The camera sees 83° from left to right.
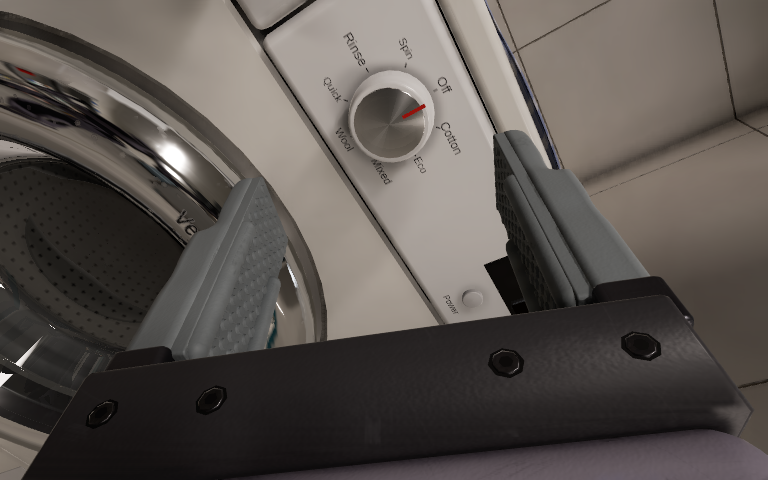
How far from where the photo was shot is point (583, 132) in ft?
2.756

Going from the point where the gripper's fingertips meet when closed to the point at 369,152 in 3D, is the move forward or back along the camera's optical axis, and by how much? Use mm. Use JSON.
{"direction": "forward", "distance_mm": 112}

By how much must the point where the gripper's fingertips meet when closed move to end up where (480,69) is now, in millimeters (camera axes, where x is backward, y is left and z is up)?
(-101, -56, 82)

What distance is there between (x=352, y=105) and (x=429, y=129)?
4.6 centimetres

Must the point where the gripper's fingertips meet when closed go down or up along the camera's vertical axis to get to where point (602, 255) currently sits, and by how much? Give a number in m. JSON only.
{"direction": "down", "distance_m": 0.020}

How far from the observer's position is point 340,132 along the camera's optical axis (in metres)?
0.281

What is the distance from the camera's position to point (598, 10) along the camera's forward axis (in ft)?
2.392

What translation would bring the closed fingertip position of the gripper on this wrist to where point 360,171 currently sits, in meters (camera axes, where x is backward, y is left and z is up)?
(-0.142, 0.015, 0.029)

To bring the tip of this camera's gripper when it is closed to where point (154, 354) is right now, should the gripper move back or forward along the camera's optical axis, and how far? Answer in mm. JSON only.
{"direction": "back", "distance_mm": 66}

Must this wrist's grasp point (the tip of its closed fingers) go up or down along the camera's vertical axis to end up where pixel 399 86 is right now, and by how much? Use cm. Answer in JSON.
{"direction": "up", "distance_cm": 6.8}

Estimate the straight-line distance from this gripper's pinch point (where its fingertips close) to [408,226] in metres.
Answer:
0.162

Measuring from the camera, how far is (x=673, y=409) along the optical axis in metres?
0.051

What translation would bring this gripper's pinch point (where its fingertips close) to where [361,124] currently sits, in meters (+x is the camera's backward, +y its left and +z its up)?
(-0.103, 0.013, 0.050)

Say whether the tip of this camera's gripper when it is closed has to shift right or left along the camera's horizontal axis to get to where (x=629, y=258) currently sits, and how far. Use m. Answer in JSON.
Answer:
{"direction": "right", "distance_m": 0.048}

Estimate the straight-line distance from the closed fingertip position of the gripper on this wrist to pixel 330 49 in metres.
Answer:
0.142

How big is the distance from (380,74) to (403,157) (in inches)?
1.93

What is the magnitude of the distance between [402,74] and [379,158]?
5.0cm

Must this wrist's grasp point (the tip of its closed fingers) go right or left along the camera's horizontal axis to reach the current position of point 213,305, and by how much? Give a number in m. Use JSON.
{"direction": "left", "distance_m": 0.038}

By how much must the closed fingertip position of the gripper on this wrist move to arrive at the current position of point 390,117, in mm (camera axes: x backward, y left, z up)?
(-99, -4, 53)

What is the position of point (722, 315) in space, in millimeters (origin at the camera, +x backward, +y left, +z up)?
(-524, -405, -90)
